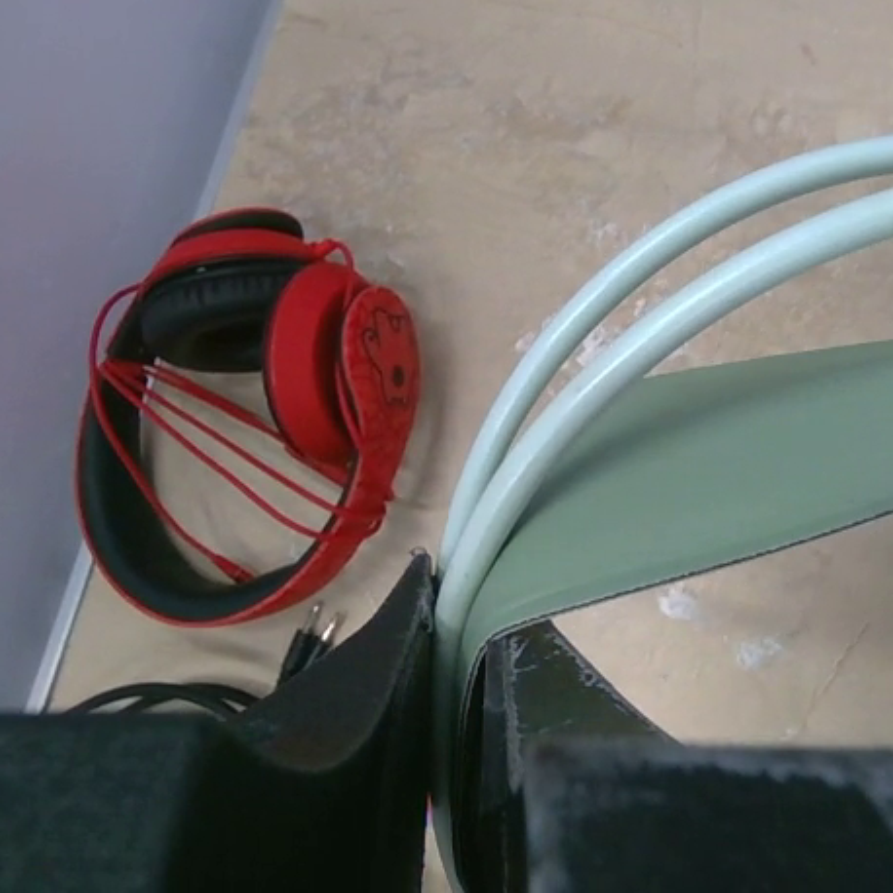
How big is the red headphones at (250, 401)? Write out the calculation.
Physical span ≈ 17.9 cm
Edge pixels: (225, 623), (272, 211)
Apparent span = sqrt((272 - 225)^2 + (623 - 211)^2) = 415 px
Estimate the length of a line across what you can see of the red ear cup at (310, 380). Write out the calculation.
Physical span ≈ 7.9 cm
Edge pixels: (305, 456), (320, 264)
Apparent span = sqrt((320 - 305)^2 + (456 - 264)^2) = 193 px
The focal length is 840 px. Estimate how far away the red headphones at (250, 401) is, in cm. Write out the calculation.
Distance from the camera = focal length * physical span / apparent span = 840 * 17.9 / 415 = 36.2 cm
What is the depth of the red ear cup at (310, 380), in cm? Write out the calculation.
Distance from the camera = focal length * physical span / apparent span = 840 * 7.9 / 193 = 34.4 cm
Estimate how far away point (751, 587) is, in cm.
35.1
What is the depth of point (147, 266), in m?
0.466
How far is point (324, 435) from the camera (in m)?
0.338
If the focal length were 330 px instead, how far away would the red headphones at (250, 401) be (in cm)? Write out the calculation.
Distance from the camera = focal length * physical span / apparent span = 330 * 17.9 / 415 = 14.2 cm
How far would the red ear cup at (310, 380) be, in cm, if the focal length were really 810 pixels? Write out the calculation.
Distance from the camera = focal length * physical span / apparent span = 810 * 7.9 / 193 = 33.2 cm
